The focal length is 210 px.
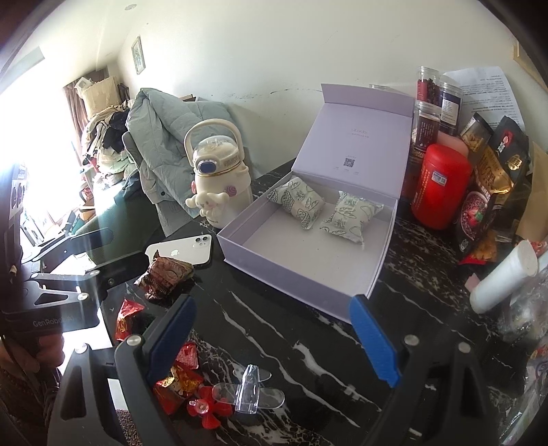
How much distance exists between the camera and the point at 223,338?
248mm

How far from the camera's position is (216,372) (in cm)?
21.4

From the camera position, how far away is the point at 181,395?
0.174 m

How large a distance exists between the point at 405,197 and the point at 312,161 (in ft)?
0.746

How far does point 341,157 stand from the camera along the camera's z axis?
38.6 cm

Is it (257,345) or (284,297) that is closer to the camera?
(257,345)

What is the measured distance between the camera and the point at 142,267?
0.461ft

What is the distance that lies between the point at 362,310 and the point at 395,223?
34.1 cm

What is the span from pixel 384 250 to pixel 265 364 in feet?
0.713

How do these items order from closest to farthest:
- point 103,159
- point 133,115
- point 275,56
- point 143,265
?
point 143,265 < point 275,56 < point 133,115 < point 103,159

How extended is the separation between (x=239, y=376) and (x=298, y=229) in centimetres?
25.9

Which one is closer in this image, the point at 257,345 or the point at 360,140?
the point at 257,345

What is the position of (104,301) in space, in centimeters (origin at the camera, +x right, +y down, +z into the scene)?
(-32.4, 12.4, 29.9)

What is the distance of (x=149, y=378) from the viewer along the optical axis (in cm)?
5.5

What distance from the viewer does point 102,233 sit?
6.85 inches

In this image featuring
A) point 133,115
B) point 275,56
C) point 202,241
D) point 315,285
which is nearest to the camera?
point 315,285

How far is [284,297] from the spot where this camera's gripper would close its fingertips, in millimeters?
163

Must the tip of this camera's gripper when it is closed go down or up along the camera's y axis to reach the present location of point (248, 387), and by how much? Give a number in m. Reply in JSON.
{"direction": "down", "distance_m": 0.124}

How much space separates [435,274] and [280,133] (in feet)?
2.435

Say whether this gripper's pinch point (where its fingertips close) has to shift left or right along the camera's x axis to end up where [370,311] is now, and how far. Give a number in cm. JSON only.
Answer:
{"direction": "right", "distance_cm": 4.6}

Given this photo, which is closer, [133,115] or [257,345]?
[257,345]

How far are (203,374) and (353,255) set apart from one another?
0.919ft

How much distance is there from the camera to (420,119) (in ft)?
0.942

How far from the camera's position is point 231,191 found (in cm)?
32.4

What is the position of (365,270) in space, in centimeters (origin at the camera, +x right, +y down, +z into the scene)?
(14.2, 5.0, 29.4)

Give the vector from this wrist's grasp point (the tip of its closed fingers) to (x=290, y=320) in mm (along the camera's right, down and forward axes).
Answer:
(24, 72, 129)

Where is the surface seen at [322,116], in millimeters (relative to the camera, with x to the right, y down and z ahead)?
(121, -289, 435)
